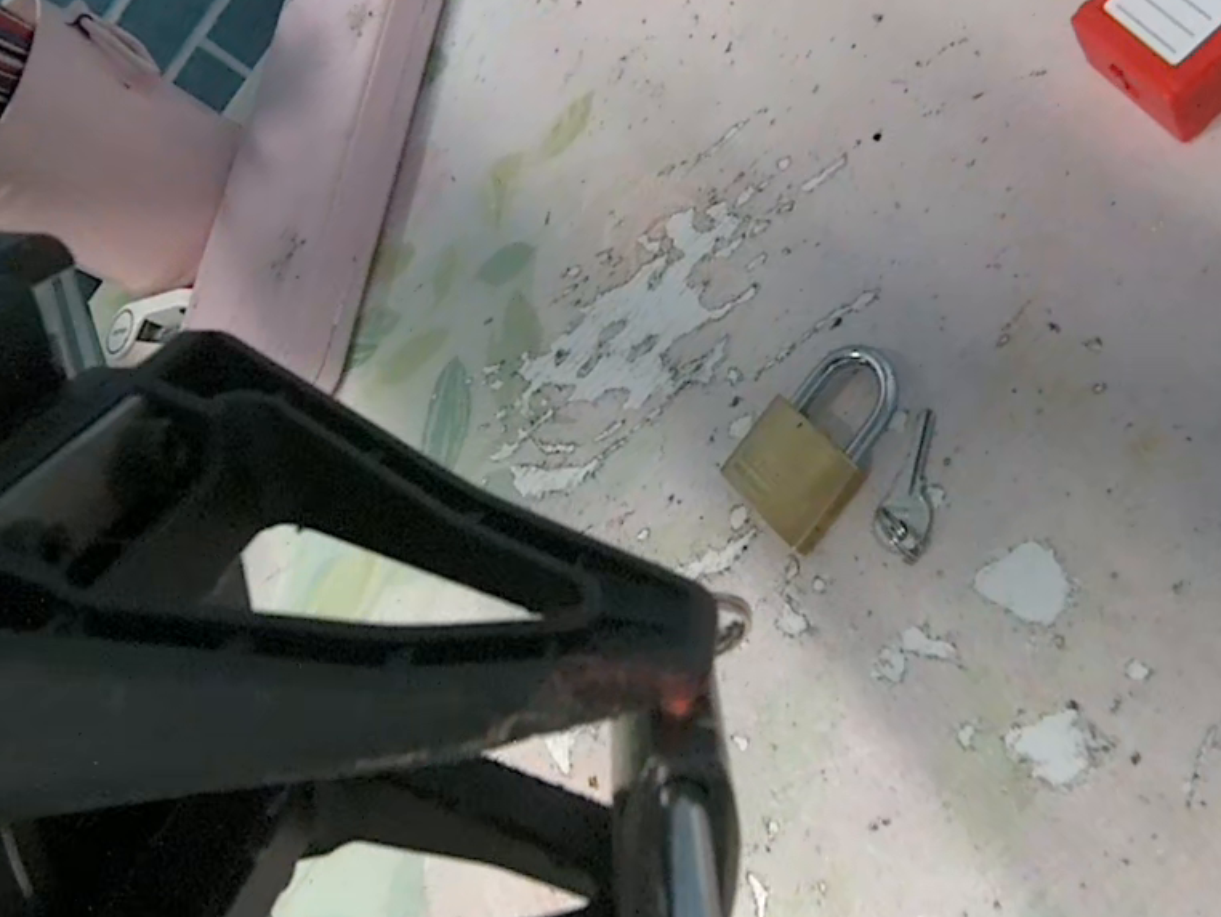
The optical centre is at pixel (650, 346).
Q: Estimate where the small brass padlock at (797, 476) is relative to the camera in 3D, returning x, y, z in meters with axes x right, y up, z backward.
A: (0.029, -0.017, -0.292)
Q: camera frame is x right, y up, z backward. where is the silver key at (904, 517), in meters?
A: (0.055, -0.025, -0.279)
